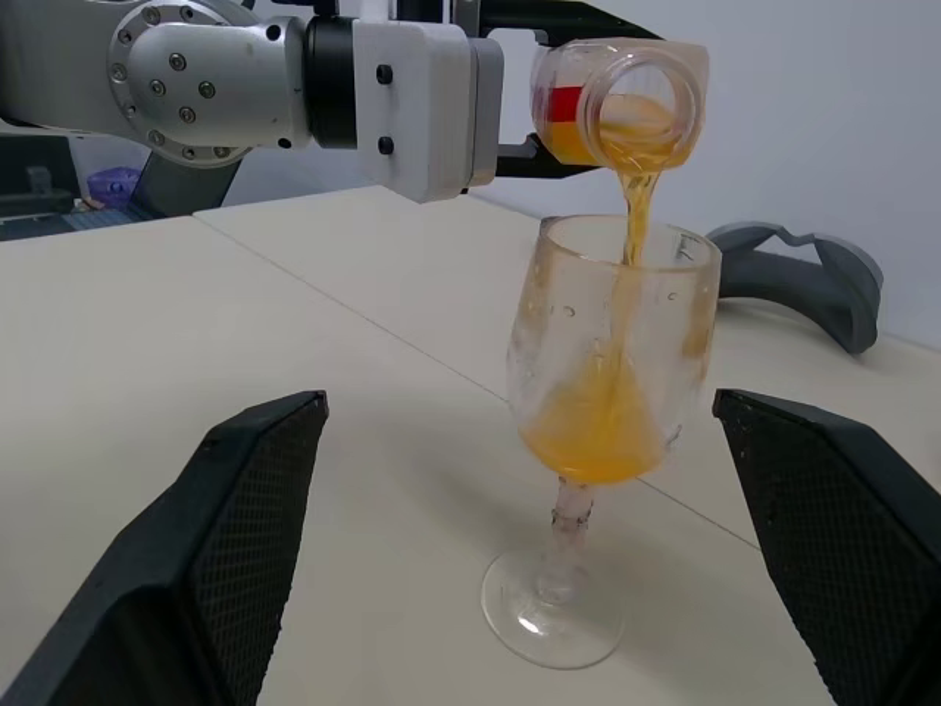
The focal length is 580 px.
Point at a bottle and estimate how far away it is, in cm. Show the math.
Pixel: (615, 103)
Opposite edges: (531, 107), (703, 107)
Span in the image = 703 - 531 = 172 px
Actual span ≈ 4.9 cm
Depth = focal length * actual span / span in the image = 580 * 4.9 / 172 = 16.5 cm
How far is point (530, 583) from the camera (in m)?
0.273
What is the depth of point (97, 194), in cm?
109.6
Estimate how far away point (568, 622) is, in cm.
25.6
